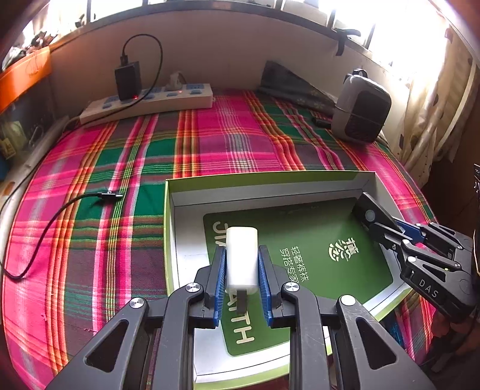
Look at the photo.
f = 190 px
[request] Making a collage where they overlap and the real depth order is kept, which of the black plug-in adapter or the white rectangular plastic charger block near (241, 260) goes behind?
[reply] The black plug-in adapter.
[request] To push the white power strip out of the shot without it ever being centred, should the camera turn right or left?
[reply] Right.
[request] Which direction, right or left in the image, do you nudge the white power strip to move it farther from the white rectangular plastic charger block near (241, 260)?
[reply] Left.
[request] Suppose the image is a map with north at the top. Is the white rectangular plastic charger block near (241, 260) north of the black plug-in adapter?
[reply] No.
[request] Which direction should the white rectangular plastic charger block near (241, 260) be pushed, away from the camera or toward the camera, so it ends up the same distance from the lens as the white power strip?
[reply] Away from the camera.
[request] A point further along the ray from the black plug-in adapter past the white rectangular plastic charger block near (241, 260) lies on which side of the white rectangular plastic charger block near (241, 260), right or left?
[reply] Right.
